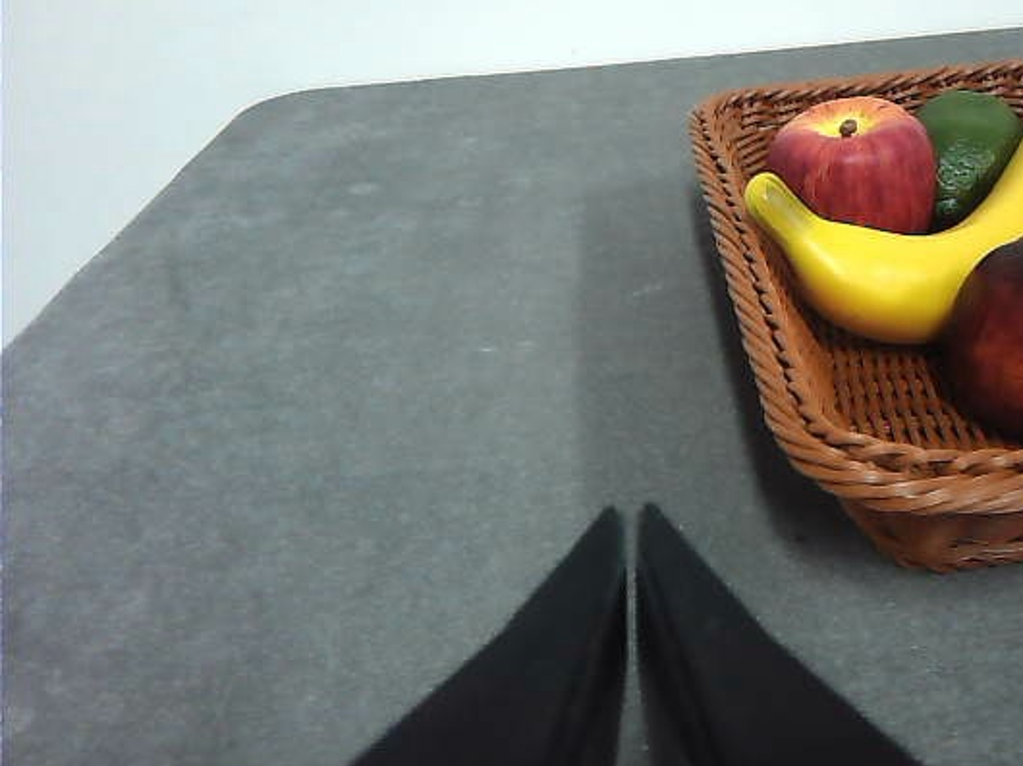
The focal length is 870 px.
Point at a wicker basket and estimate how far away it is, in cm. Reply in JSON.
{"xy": [946, 494], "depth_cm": 20.5}
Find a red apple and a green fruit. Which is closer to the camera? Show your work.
Red apple: pixel (856, 157), depth ≈ 33.8 cm
Green fruit: pixel (975, 132), depth ≈ 38.5 cm
Compare the depths: 33.8 < 38.5
Closer: red apple
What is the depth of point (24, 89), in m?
0.692
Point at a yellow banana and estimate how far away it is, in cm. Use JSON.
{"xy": [884, 286], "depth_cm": 30.4}
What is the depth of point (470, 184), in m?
0.531
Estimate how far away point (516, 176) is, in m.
0.534
